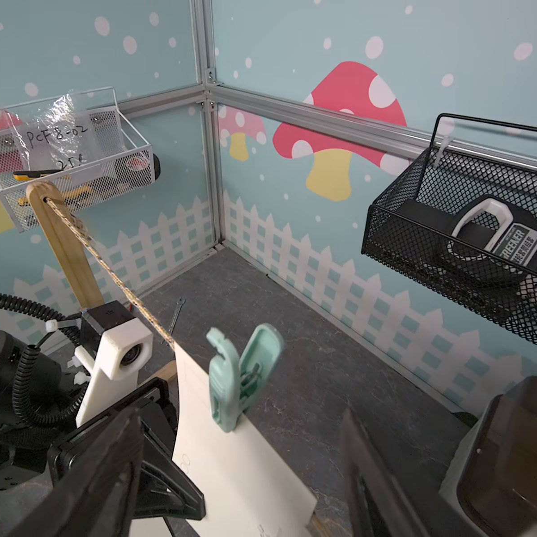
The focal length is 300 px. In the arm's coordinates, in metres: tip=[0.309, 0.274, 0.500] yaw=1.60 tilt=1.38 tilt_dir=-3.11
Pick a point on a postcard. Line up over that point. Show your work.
Postcard: pixel (232, 464)
Where the gripper would land: (240, 529)
Gap right in the image ≈ -0.004 m
Gap up in the image ≈ 0.023 m
Image right, in the arm's axes = (cos(yaw), sin(yaw)) = (cos(1.60), sin(1.60)) = (-0.029, 1.000)
Image up, in the arm's axes = (-sin(yaw), cos(yaw)) = (-1.000, -0.029)
Move = gap right × image right + gap up × image up = -0.004 × (-0.029, 1.000) + 0.023 × (-1.000, -0.029) = (-0.023, -0.005) m
Target = tip + move = (0.309, 0.274) + (-0.023, -0.005) = (0.286, 0.269) m
Distance to move = √((-0.023)² + (-0.005)²) = 0.024 m
Lined up to begin with (within 0.02 m)? 0.024 ≥ 0.02, so no
